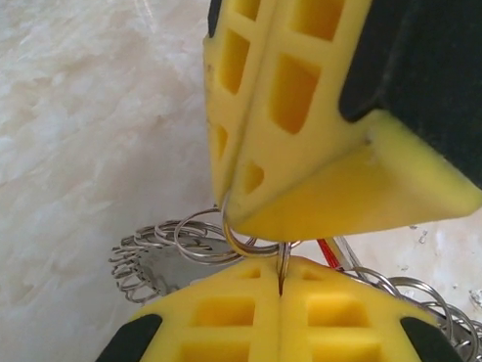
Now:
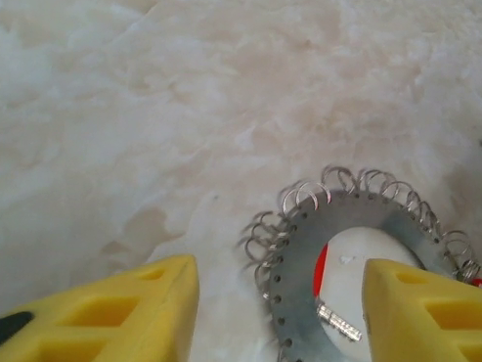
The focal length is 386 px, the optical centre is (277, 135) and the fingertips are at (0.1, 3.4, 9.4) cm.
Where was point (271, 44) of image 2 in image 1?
[126, 148]
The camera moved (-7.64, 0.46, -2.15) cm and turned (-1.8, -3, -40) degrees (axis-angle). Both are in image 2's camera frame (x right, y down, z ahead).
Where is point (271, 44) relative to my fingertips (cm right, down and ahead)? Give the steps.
In image 1: (126, 148)
Lens distortion: small
With the camera's turn undone = (126, 148) rotated by (1.8, 3, 40) degrees = (177, 45)
Shift in x = 177 − 271 = -94 px
Pixels from centre = 177 − 277 = -100 px
Depth = (focal length × move right − pixels from centre × move ahead) ÷ shift = (386 × (-7.64) − (-100) × (-2.15)) ÷ (-94) = (-2949.04 − 215) ÷ (-94) = -3164.04 ÷ (-94) = 33.7 cm
Right of the camera = (x − centre x) × depth ÷ focal length = (271 − 277) × 33.7 ÷ 386 = -0.5 cm
Down from the camera = (y − centre y) × depth ÷ focal length = (44 − 135) × 33.7 ÷ 386 = -7.9 cm
From the fingertips = (right, down, depth) − fingertips = (-0.5, -7.9, 33.7) − (0.1, 3.4, 9.4) = (-0.6, -11.3, 24.3) cm
Between the fingers? no
